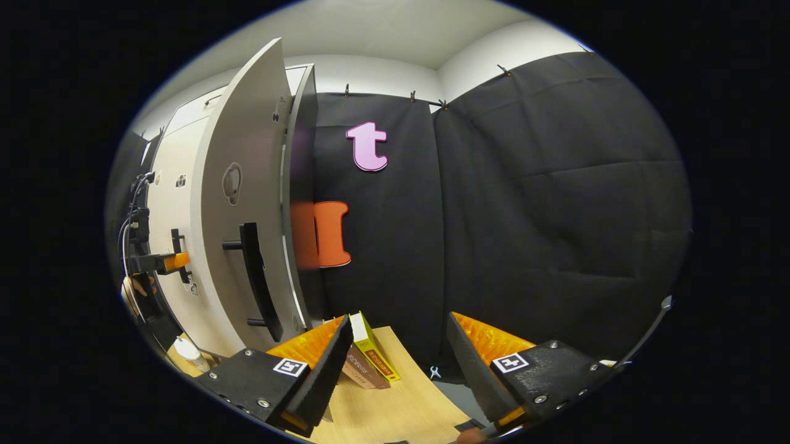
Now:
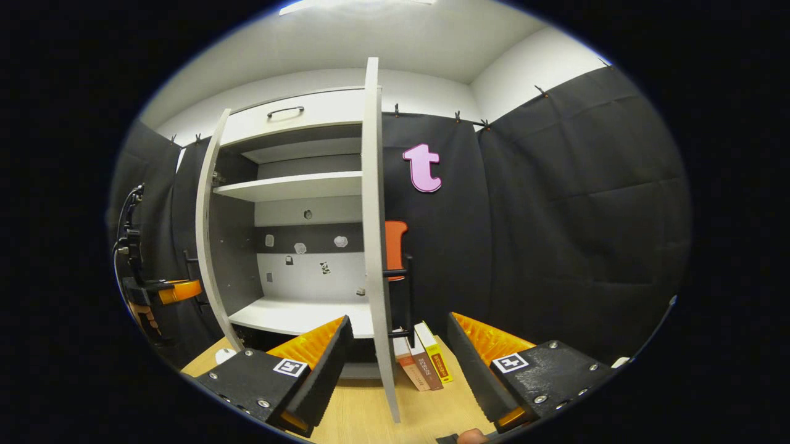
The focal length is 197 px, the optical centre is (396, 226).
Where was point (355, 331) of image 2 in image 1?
hidden
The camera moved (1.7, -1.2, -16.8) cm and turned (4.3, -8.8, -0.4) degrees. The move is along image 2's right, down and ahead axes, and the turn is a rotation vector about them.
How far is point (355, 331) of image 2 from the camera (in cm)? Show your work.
Same point in image 1: hidden, so can't triangulate
Depth ≈ 45.2 cm
